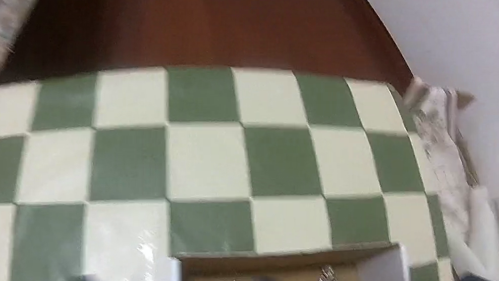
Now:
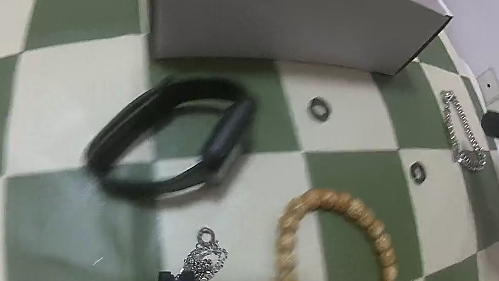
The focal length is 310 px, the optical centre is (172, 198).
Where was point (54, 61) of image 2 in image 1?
out of view
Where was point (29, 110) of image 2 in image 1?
out of view
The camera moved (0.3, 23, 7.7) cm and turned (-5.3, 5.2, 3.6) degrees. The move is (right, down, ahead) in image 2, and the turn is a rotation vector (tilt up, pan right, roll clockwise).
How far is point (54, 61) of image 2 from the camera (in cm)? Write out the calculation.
Match in image 1: out of view, so can't triangulate
Estimated depth ~ 15.6 cm
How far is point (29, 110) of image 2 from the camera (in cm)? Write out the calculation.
Match in image 1: out of view, so can't triangulate
Estimated depth ~ 14.7 cm
